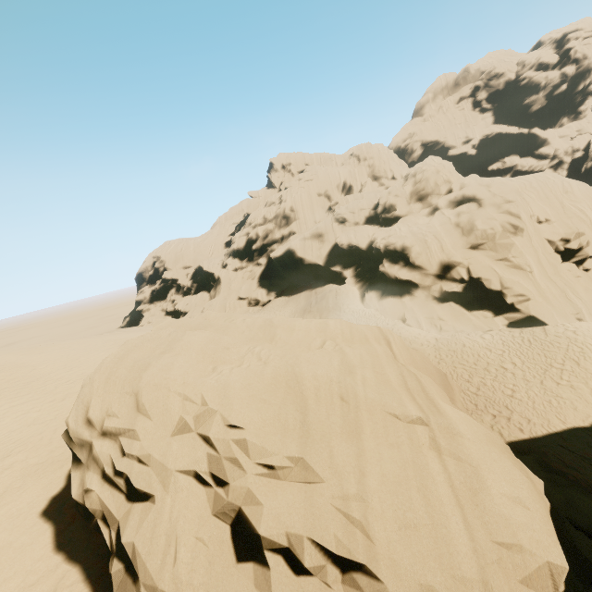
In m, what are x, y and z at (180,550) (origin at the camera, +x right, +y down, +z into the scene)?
(-1.65, 3.65, 4.23)

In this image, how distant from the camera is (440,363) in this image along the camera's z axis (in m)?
15.2

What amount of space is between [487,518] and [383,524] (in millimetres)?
1486

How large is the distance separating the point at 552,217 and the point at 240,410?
2463 cm

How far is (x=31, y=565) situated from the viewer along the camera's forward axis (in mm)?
5930

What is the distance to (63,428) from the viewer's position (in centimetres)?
1018

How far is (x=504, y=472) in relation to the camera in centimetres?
455

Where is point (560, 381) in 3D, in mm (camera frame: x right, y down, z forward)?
(10678, 3460, 11969)

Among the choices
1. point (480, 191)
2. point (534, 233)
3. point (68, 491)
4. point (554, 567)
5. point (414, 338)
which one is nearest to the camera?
point (554, 567)

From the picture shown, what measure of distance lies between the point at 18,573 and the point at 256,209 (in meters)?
53.3

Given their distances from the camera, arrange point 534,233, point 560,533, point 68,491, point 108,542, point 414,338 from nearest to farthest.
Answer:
point 560,533 → point 108,542 → point 68,491 → point 414,338 → point 534,233

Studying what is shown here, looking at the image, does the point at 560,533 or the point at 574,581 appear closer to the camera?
the point at 574,581

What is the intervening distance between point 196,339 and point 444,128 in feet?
247

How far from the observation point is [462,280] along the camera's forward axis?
20.0 m

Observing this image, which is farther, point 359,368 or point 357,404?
point 359,368

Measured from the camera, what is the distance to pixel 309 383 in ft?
19.4

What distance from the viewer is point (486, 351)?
49.3 ft

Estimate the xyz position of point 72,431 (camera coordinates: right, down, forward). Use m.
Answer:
(-4.30, 2.61, 5.70)

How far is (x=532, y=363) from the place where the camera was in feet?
43.7

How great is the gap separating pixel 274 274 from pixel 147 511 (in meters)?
39.8

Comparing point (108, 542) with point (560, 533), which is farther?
point (108, 542)

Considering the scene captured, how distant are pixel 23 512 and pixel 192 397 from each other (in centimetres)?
599

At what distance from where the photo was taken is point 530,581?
3.74m
